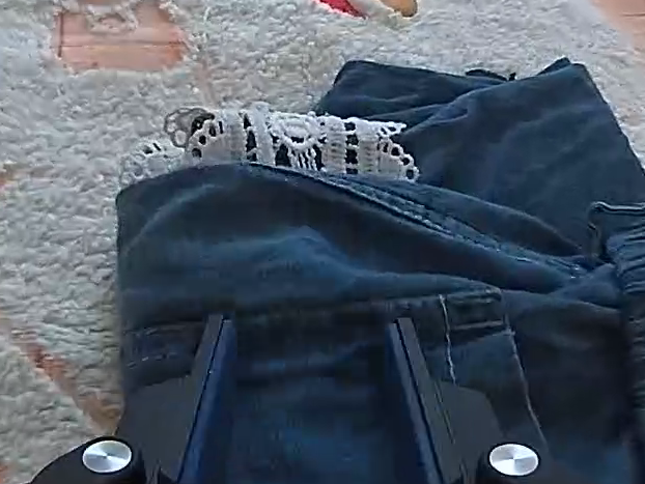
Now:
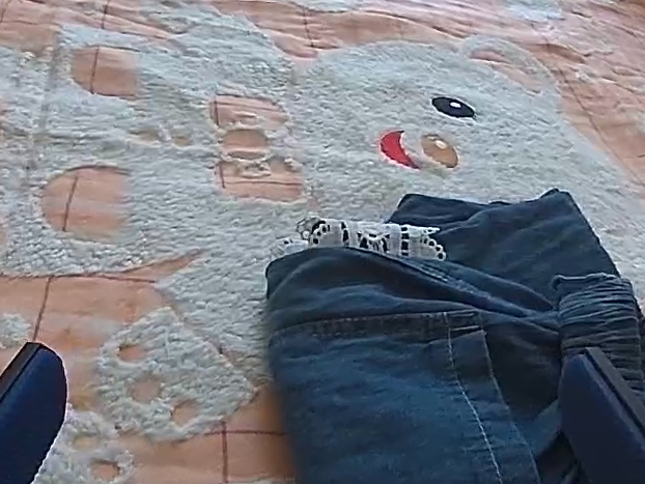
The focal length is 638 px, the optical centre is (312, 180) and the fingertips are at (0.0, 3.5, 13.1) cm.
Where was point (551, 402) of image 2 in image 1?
[616, 437]
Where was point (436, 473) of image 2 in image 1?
out of view
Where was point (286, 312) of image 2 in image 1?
[148, 296]
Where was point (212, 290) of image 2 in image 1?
[28, 241]
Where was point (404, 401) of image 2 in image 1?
out of view
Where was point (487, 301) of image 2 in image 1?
[499, 260]
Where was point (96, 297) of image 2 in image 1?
out of view
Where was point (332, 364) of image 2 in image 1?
[233, 413]
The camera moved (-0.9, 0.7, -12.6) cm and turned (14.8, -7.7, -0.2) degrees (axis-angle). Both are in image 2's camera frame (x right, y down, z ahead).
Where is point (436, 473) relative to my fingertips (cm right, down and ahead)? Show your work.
Same point in image 1: out of view, so can't triangulate
Estimated depth ≈ 18.6 cm
Right of the camera ≈ 4.0 cm
Down from the camera ≈ 9.4 cm
From the fingertips = (right, down, depth) - fingertips = (4.0, 9.4, 18.6) - (0.0, 3.5, 13.1) = (4.0, 5.9, 5.5) cm
If I closed now, would that point be between the fingertips? no
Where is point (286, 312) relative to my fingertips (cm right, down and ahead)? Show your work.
Same point in image 1: (148, 296)
Lens distortion: small
Corrected for the turn = (148, 296) rotated by (-14.8, 7.7, 0.2) degrees = (227, 473)
Parallax in y = 473 - 312 = 161 px
Pixels from centre = 473 - 180 = 293 px
Depth = (focal length * move down - pixels from centre * move ahead) / parallax = (638 * 0.7 - 293 * (-12.6)) / 161 = (446.6 - (-3691.8)) / 161 = 4138.4 / 161 = 25.7 cm
Right of the camera = (x - centre x) * depth / focal length = (286 - 312) * 25.7 / 638 = -1.0 cm
Down from the camera = (y - centre y) * depth / focal length = (312 - 180) * 25.7 / 638 = 5.3 cm
From the fingertips = (right, down, depth) - fingertips = (-1.0, 5.3, 25.7) - (0.0, 3.5, 13.1) = (-1.0, 1.8, 12.6) cm
If I closed now, would that point be between the fingertips? no
